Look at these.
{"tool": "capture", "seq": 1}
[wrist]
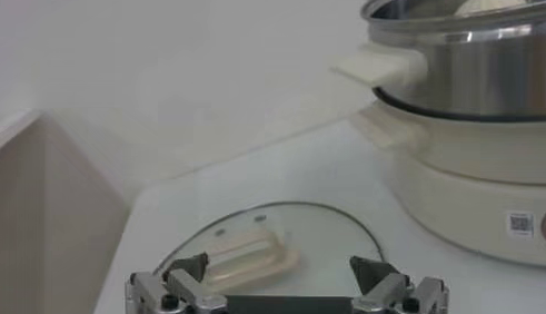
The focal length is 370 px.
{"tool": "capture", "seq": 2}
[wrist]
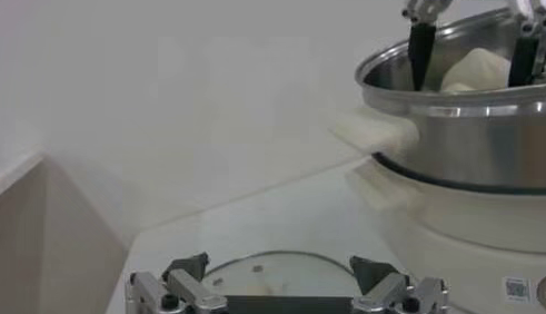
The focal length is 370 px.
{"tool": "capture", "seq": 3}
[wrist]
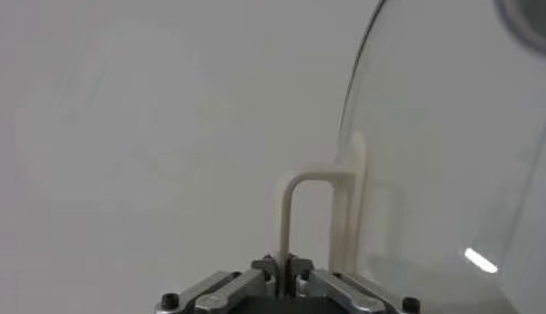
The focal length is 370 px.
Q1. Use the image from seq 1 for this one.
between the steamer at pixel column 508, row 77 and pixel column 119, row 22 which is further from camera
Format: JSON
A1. {"result": "pixel column 119, row 22"}

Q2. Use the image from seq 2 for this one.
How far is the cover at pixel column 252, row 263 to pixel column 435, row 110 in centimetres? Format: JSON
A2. {"result_cm": 32.8}

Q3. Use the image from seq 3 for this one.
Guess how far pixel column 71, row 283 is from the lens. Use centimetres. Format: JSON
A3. {"result_cm": 54.7}

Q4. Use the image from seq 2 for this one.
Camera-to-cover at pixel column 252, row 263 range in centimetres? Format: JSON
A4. {"result_cm": 49.9}

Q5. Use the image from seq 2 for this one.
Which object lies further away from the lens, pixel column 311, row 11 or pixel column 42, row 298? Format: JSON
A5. {"result": "pixel column 42, row 298"}

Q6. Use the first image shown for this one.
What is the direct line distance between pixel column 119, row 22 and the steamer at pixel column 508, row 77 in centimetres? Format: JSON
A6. {"result_cm": 52.6}

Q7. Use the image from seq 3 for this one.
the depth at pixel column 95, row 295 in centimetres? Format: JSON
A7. {"result_cm": 55.1}

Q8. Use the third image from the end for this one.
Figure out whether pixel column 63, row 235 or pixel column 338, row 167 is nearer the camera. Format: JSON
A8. {"result": "pixel column 338, row 167"}

